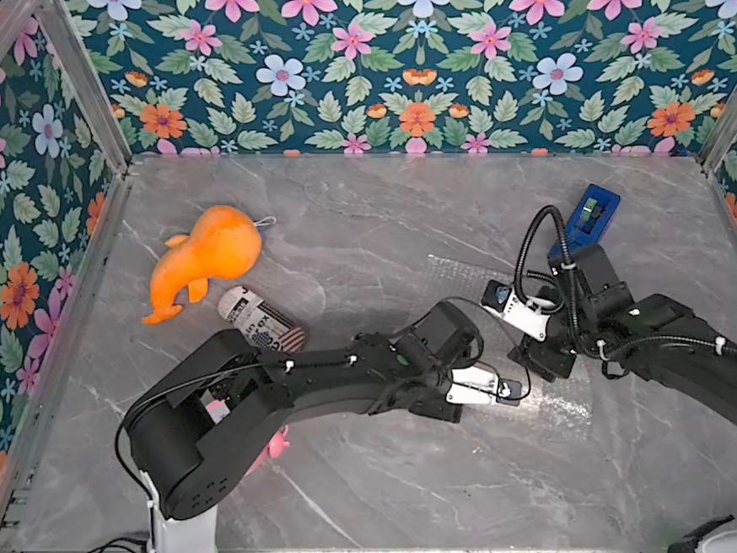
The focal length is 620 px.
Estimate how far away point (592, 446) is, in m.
0.875
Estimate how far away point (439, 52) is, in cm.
108.4
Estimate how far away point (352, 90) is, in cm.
114.8
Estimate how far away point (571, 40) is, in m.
1.071
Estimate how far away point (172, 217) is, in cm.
114.0
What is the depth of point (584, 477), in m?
0.850
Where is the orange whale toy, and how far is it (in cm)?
(225, 244), 100.5 cm
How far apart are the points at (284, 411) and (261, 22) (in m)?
0.737
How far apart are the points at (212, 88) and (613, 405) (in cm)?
86.7
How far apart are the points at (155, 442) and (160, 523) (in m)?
0.110
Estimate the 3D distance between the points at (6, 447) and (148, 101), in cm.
62.2
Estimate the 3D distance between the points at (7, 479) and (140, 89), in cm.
67.1
